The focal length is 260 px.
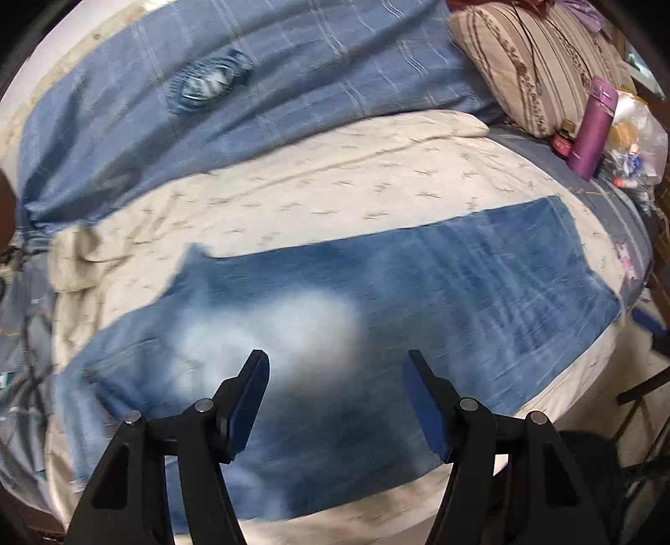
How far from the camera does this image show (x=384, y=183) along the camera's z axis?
282 millimetres

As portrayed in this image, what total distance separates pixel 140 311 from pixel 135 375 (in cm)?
6.3

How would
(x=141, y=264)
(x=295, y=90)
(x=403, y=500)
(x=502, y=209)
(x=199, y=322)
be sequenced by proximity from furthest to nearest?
1. (x=295, y=90)
2. (x=141, y=264)
3. (x=502, y=209)
4. (x=199, y=322)
5. (x=403, y=500)

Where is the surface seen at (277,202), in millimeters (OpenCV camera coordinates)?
(-69, -104, 297)

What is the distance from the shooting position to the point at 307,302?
201 millimetres

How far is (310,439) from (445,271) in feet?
0.544

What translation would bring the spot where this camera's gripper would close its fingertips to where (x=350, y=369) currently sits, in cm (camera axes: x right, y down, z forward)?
(1.1, 2.1, 3.9)

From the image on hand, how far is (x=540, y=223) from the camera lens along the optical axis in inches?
7.90

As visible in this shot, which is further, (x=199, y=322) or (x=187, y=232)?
(x=187, y=232)

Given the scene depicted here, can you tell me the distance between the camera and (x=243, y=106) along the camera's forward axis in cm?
32.3

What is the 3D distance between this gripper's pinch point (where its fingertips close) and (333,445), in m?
0.065

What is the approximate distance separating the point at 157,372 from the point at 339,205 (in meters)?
0.245

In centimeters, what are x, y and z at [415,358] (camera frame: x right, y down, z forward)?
(3.4, 2.9, 10.1)

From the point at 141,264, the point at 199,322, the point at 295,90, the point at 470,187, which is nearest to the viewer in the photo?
the point at 199,322

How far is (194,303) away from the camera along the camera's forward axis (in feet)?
0.641

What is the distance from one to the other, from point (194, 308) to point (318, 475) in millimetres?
160

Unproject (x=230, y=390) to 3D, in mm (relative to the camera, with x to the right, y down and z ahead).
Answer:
(-37, 36, 81)

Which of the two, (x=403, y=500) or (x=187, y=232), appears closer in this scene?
(x=403, y=500)

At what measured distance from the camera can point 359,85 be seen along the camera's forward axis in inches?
13.56

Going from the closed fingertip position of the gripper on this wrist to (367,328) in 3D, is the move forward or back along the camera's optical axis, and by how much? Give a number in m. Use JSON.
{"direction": "forward", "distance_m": 0.055}

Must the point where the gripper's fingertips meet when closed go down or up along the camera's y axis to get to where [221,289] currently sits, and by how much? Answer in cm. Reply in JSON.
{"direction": "up", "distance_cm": 3.4}

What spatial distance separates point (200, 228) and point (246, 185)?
0.291ft

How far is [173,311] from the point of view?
19.8cm

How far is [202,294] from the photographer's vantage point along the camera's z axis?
196 millimetres

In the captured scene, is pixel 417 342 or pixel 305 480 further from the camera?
pixel 417 342

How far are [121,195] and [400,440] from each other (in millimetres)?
523

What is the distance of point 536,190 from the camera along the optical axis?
0.818 feet
